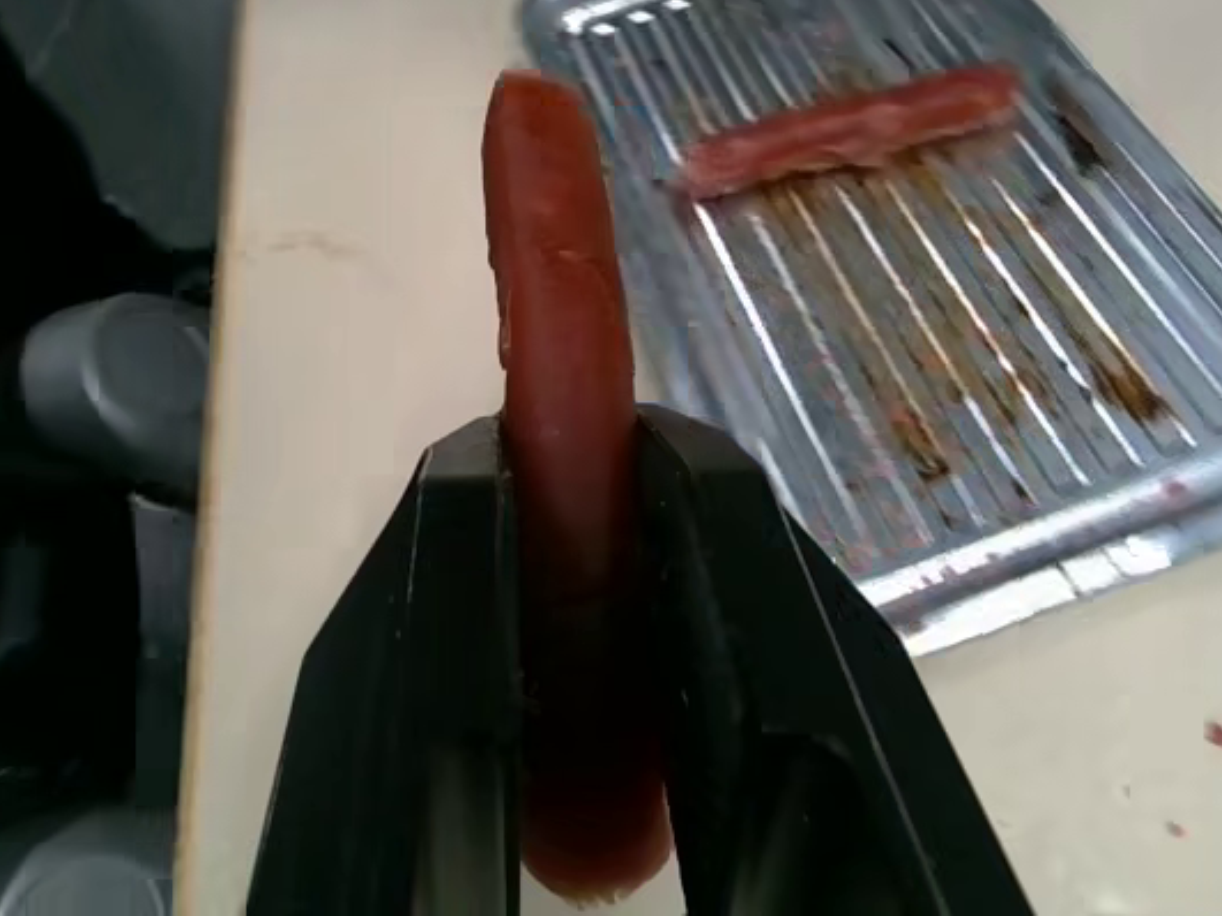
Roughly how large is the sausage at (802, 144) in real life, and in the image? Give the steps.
Physical size ≈ 9.1 cm
Edges: (680, 175), (1018, 92)
Size in the image = sqrt((1018 - 680)^2 + (175 - 92)^2) = 348 px
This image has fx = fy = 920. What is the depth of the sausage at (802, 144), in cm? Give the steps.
Depth = focal length * physical size / size in the image = 920 * 9.1 / 348 = 24.1 cm
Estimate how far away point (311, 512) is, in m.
0.261
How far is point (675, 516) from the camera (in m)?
0.072
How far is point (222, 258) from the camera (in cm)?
30.6
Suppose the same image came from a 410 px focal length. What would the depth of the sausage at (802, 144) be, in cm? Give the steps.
Depth = focal length * physical size / size in the image = 410 * 9.1 / 348 = 10.7 cm
